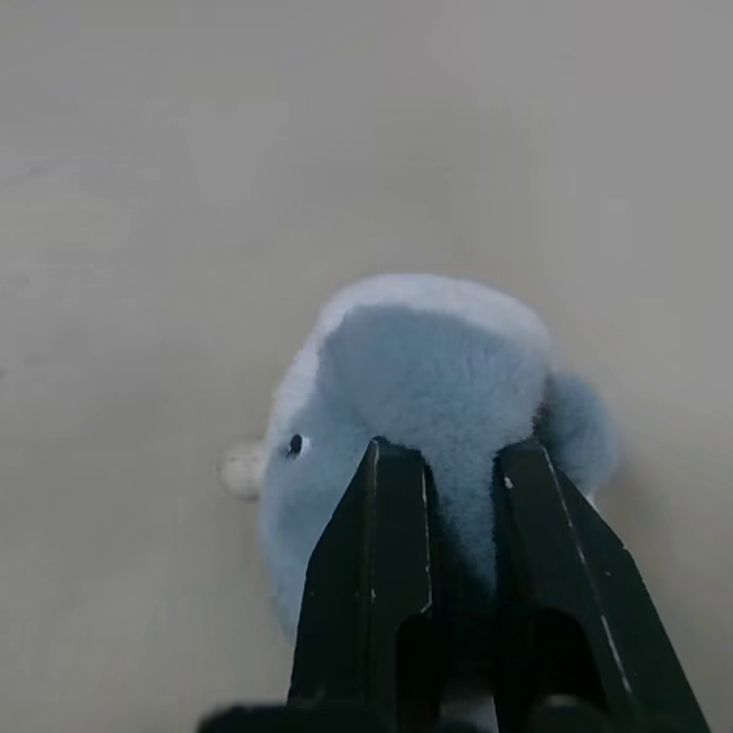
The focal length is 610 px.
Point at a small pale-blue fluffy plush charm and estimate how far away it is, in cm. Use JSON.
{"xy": [426, 381], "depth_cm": 8.6}
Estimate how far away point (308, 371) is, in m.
0.101
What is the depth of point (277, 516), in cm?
10.0
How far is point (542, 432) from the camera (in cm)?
9.5
